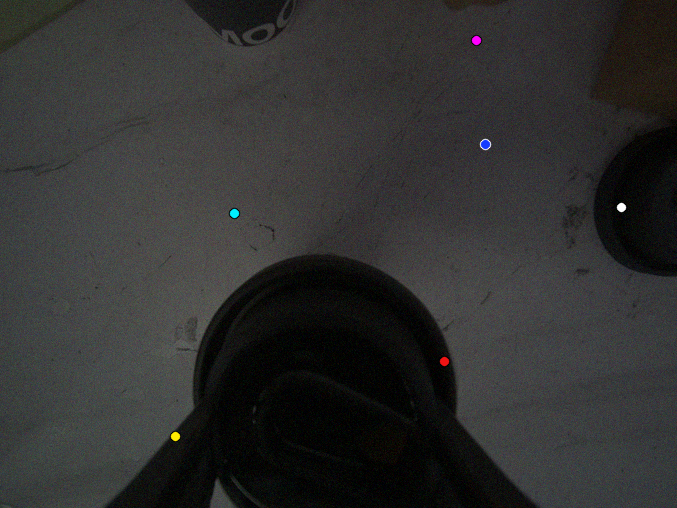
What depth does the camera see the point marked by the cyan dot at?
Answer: About 19.7 centimeters
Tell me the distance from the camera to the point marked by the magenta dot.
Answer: About 18.7 centimeters
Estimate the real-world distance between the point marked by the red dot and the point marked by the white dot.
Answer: About 18.3 centimeters
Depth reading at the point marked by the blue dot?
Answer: About 19.7 centimeters
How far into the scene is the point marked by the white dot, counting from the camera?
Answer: About 19.4 centimeters
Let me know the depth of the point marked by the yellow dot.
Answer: About 7.2 centimeters
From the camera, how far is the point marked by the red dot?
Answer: About 9.7 centimeters
